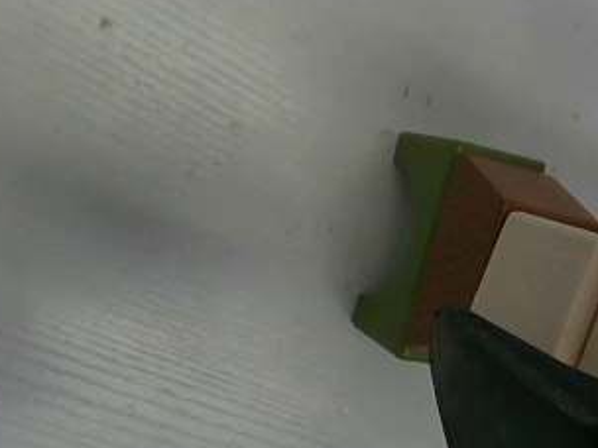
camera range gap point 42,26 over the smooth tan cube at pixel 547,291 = 1.0 inches
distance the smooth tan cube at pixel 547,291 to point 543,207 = 1.1 inches
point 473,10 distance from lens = 8.9 inches
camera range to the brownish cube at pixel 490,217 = 7.2 inches
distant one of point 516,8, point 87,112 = point 516,8
